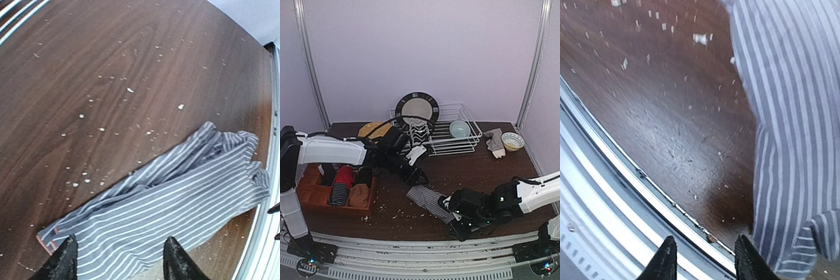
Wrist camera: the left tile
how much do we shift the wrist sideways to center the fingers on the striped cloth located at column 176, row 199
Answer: 56 millimetres right
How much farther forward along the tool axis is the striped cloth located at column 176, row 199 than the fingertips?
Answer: 84 millimetres
